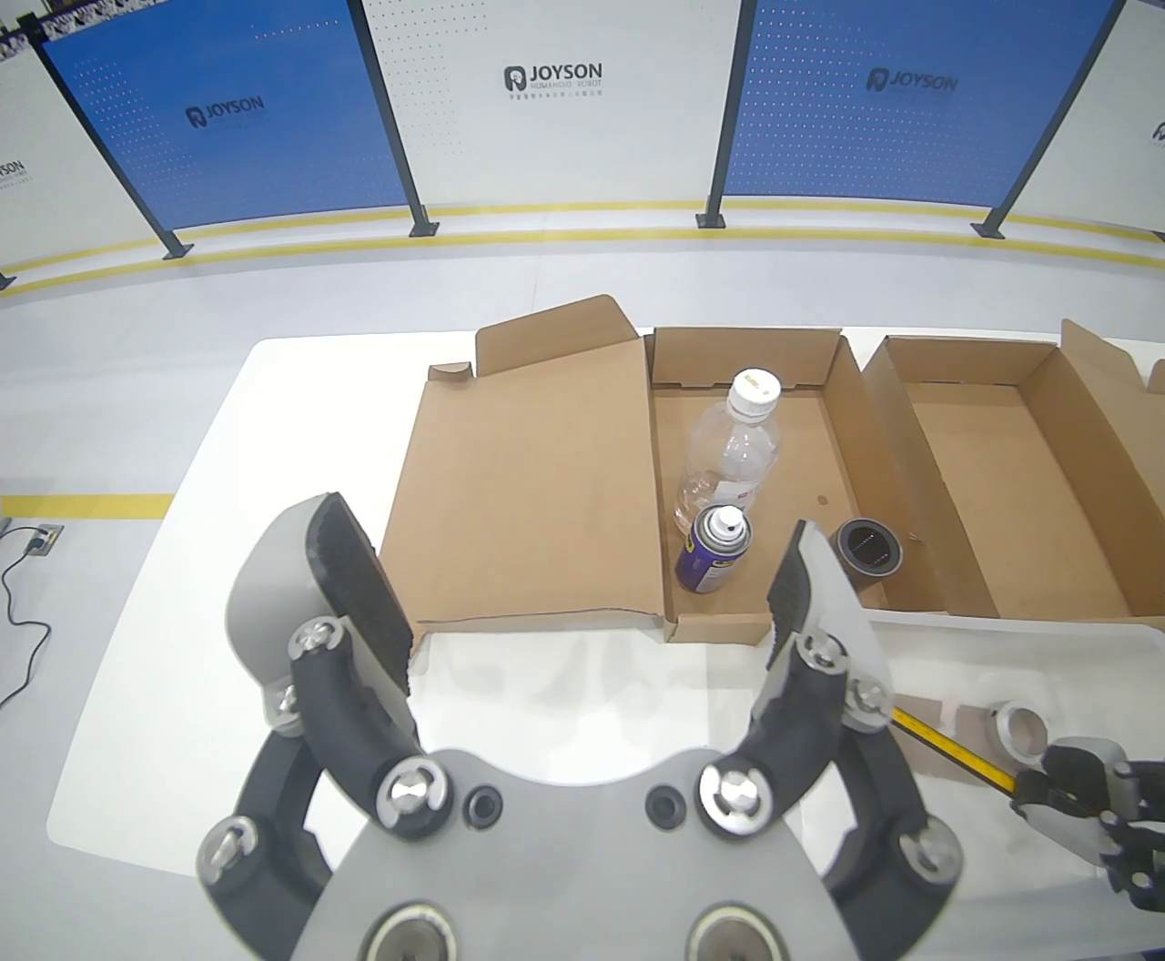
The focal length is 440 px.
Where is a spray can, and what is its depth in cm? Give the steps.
Position in the image: (717, 539)
Edges: (687, 535), (735, 561)
Apparent span = √((735 - 687)² + (561 - 535)²) = 55 px
Actual span ≈ 3.9 cm
Distance = focal length · actual span / apparent span = 440 · 3.9 / 55 = 31.2 cm
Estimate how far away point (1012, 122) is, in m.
1.661
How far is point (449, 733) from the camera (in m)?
0.350
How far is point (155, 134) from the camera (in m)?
1.827
